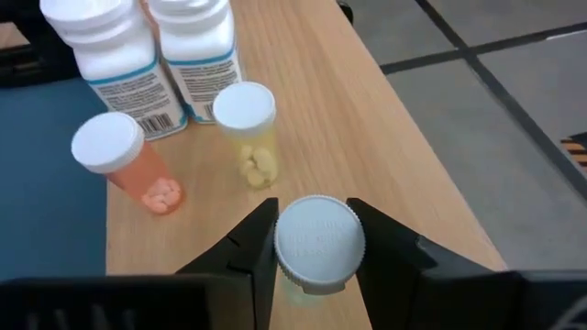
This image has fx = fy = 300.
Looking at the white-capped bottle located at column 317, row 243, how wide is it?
0.026 m

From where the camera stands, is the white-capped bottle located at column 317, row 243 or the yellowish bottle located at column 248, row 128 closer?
the white-capped bottle

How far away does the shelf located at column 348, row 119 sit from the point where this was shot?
0.195 m

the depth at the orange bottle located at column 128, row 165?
0.122 m

